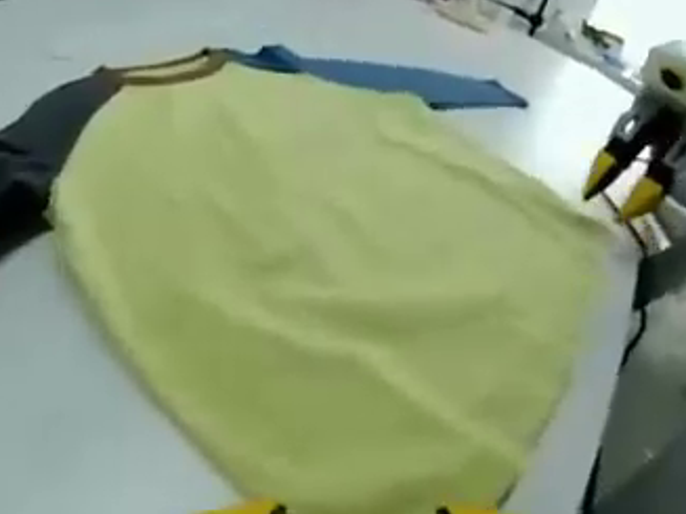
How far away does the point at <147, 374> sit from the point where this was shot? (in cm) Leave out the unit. 15.6
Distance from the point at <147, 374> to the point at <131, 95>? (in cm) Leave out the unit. 26.5
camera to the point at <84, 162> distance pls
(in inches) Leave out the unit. 9.4
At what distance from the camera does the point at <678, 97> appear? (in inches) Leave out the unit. 11.0
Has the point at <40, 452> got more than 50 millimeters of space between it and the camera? yes
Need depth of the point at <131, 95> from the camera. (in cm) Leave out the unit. 32.3
